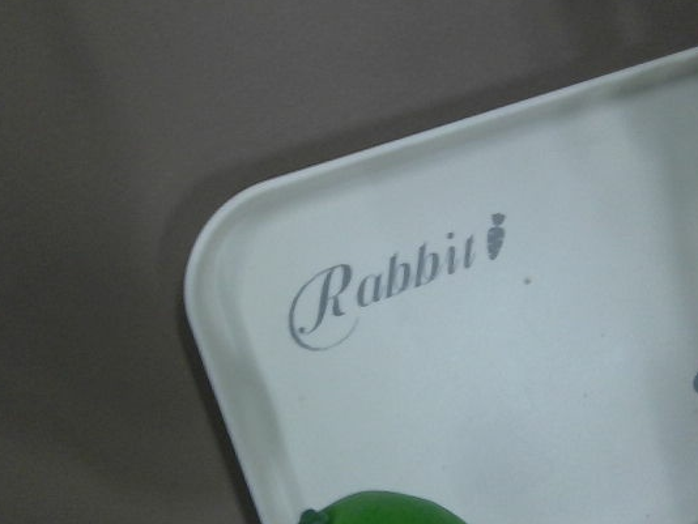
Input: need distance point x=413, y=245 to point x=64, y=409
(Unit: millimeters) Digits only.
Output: 131
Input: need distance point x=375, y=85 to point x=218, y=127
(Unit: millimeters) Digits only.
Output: 56
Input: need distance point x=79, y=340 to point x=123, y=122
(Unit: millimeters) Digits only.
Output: 71
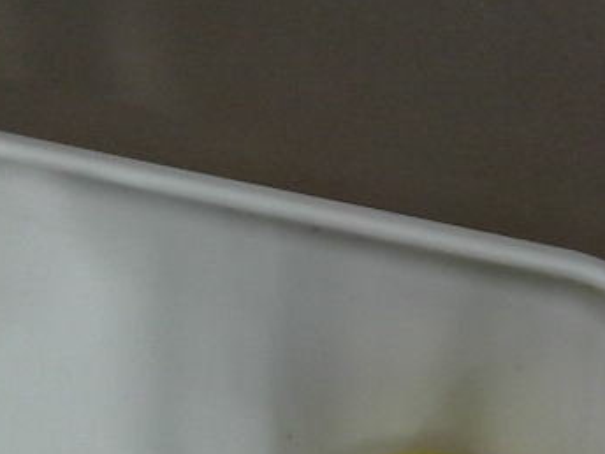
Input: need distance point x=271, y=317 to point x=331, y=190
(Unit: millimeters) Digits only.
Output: 33
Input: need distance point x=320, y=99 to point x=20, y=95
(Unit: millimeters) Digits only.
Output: 67
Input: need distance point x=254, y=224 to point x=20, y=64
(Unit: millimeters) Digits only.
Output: 59
